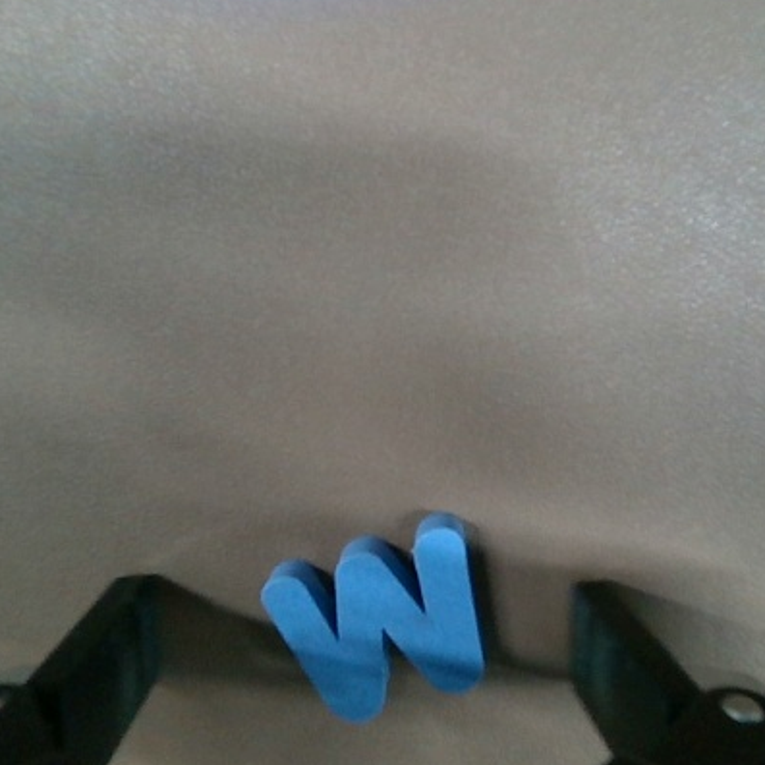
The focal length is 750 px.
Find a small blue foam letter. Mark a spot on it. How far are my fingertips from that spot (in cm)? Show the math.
Where the fingertips would meet: pixel (368, 586), depth ≈ 16.4 cm
Small blue foam letter: pixel (420, 611), depth ≈ 13.7 cm
Forward = object depth - fingertip depth = 13.7 - 16.4 = -2.7 cm
Right of the fingertips ≈ 1.1 cm
Down from the fingertips ≈ -0.5 cm
Distance = √(forward² + right² + down²) = √((-2.7)² + 1.1² + (-0.5)²) = 3.0 cm
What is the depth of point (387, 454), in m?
0.140
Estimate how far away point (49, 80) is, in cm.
13.5
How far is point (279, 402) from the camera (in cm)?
14.0
